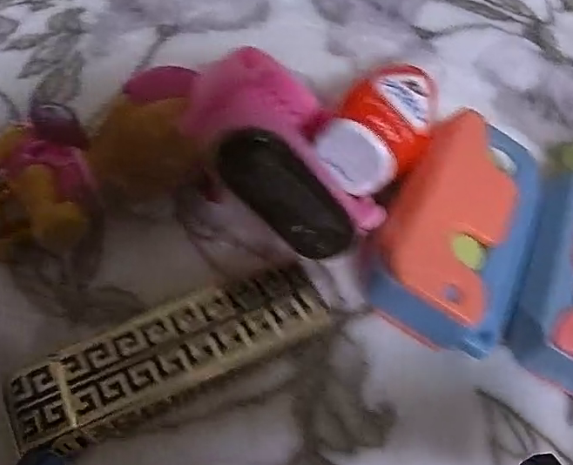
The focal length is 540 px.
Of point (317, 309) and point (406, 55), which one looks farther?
point (406, 55)

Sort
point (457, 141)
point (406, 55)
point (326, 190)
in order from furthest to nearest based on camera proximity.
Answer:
point (406, 55) > point (457, 141) > point (326, 190)

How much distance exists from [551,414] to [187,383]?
10.1 cm

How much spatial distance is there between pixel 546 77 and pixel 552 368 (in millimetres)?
130

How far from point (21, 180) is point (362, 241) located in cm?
9.5

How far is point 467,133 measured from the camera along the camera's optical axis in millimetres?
153

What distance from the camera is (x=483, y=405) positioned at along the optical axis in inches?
5.24

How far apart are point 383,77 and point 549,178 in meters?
0.064

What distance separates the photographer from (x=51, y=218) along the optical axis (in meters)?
0.115

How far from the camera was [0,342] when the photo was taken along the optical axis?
0.417 feet

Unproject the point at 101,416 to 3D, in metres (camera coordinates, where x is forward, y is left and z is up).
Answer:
(0.111, 0.042, -0.041)

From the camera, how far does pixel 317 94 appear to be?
7.22 inches

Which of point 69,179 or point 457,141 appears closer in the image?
point 69,179

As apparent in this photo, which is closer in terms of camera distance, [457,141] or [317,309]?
[317,309]

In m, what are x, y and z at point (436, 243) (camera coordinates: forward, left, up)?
(0.132, -0.038, -0.002)

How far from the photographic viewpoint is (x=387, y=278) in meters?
0.129

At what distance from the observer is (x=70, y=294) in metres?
0.137

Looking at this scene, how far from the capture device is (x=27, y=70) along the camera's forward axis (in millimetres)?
179

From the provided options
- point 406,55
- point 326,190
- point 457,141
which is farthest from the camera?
point 406,55

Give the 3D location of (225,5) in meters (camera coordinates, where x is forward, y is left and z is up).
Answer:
(0.206, 0.025, 0.094)

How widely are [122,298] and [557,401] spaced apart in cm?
12.6

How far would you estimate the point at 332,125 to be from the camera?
5.33 inches
